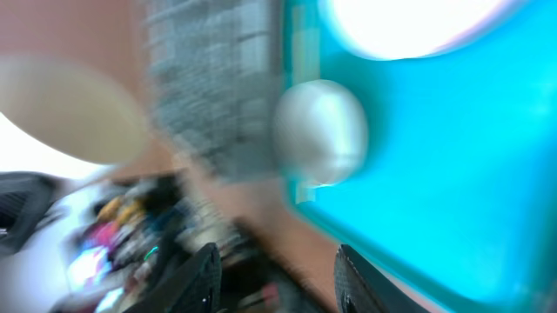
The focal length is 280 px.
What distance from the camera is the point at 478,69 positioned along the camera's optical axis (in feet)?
0.72

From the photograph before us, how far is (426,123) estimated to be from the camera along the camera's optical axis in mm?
259

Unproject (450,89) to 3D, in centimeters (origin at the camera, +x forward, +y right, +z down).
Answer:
(23.7, 14.7, -5.6)

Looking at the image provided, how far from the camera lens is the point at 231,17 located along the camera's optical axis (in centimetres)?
39.4

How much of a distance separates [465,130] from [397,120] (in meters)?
0.06

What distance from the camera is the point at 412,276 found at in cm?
29.1

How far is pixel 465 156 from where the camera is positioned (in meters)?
0.24

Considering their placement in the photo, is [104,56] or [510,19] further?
[104,56]

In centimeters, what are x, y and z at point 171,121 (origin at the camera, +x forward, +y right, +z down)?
(67.8, -25.1, -8.2)

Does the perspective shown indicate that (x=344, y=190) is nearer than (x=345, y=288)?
No

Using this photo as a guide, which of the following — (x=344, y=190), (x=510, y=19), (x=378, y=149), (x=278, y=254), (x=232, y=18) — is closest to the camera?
(x=510, y=19)

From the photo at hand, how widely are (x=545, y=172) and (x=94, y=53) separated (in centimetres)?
94.7

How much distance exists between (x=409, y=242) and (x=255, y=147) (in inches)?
9.65

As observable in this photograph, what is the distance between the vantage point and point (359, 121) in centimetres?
31.8

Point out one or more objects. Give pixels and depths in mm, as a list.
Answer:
- grey bowl [322,130]: 356 mm
- teal tray [452,174]: 246 mm

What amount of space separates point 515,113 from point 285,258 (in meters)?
0.39

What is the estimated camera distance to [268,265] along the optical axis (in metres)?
0.50

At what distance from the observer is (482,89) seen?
0.717 feet
